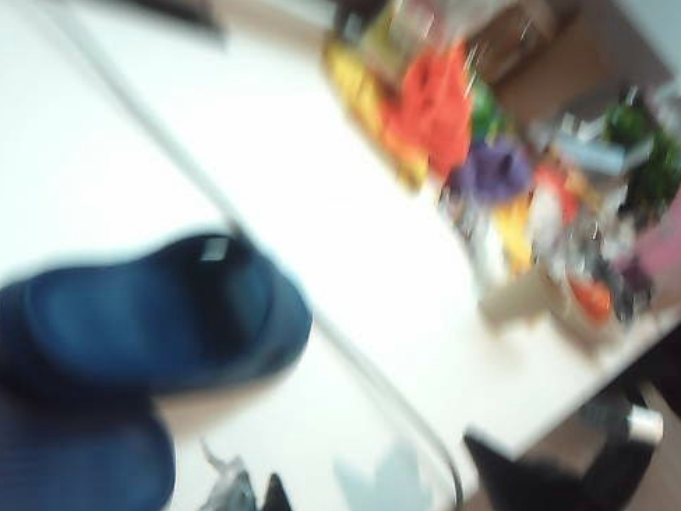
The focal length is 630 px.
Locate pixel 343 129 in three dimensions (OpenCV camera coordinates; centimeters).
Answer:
(0.5, -17.1, 85.4)

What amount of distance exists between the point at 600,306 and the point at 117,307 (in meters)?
0.864

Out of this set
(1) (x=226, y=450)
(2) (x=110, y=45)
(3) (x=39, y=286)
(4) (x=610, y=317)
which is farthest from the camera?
(4) (x=610, y=317)

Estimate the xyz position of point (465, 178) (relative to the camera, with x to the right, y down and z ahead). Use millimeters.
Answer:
(184, -114, 939)

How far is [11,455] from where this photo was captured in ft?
1.030

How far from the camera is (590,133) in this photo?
142.9 centimetres

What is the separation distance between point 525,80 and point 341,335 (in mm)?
821

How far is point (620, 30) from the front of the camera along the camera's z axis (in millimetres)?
1350

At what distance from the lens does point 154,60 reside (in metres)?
0.619

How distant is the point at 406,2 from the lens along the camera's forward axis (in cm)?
88.4

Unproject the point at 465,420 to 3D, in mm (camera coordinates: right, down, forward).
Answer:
(134, 178, 694)

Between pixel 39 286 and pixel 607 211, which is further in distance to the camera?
pixel 607 211

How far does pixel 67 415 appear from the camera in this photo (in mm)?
345

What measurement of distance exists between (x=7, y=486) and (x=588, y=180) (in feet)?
3.926

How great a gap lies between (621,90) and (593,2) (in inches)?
17.19

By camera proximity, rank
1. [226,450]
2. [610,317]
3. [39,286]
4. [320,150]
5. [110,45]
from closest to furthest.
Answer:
[39,286] → [226,450] → [110,45] → [320,150] → [610,317]

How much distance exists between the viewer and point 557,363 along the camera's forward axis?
0.964m

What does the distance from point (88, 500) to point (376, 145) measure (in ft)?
2.130

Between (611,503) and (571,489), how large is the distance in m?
0.027

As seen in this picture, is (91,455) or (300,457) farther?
(300,457)

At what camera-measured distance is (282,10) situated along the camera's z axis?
2.964 ft

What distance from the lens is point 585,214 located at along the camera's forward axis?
1217 mm

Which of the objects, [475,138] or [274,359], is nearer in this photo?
[274,359]
